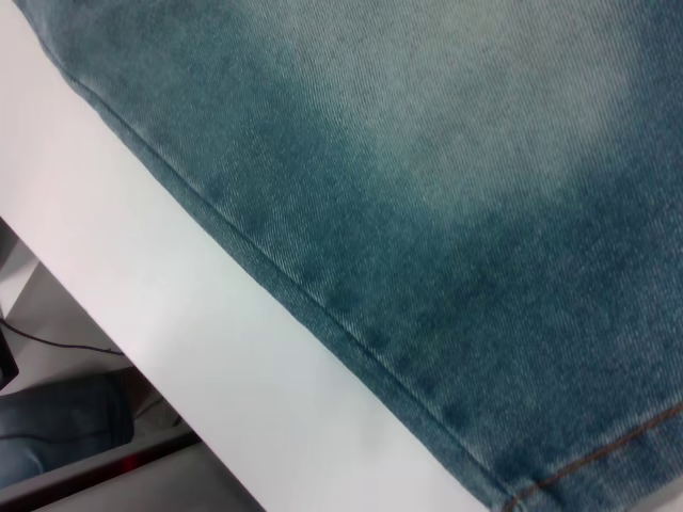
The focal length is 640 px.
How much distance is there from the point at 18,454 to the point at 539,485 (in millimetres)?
674

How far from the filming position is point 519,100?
0.635 feet

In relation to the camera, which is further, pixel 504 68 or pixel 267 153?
pixel 267 153

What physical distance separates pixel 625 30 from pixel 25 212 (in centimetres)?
26.2

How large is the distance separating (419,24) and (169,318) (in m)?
0.15

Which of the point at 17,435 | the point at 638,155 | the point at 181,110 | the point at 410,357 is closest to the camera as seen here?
the point at 638,155

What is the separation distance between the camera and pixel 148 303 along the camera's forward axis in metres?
0.27

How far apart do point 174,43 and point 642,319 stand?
194 millimetres

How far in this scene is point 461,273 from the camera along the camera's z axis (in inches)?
7.99

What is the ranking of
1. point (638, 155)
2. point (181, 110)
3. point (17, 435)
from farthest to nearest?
1. point (17, 435)
2. point (181, 110)
3. point (638, 155)

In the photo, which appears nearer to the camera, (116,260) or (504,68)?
(504,68)

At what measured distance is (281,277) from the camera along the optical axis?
0.23 metres

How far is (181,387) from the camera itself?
26.1 cm

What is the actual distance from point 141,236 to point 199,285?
0.04 metres

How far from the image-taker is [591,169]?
0.18 meters

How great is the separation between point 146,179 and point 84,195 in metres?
0.04

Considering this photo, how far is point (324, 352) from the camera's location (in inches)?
9.02

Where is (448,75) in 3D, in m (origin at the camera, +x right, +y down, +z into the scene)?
(0.031, -0.057, 0.203)

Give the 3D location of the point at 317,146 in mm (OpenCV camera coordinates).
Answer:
(-11, -39, 226)

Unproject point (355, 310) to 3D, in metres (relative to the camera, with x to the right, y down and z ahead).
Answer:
(0.003, 0.018, 0.219)

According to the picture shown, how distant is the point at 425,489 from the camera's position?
0.699 ft

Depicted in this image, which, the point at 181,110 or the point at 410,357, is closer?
the point at 410,357

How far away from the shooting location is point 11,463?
0.70 m
